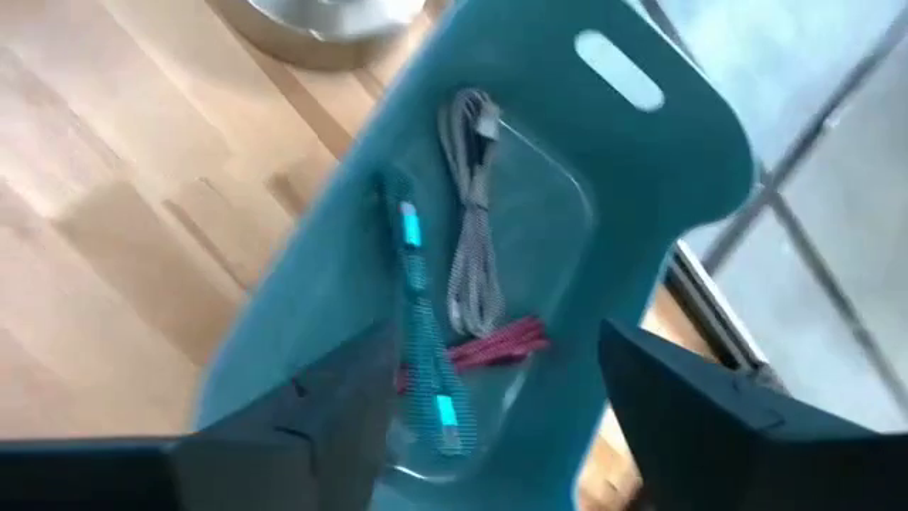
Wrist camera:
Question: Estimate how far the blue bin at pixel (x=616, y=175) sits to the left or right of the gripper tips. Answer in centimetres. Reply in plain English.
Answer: Seen from the wrist camera, the blue bin at pixel (x=616, y=175) is offset from the fingertips by 9.1 centimetres to the right.

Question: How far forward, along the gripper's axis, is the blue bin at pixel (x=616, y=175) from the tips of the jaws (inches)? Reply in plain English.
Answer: Depth-wise, along the approach, the blue bin at pixel (x=616, y=175) lies in front of the fingers by 8.3 inches.

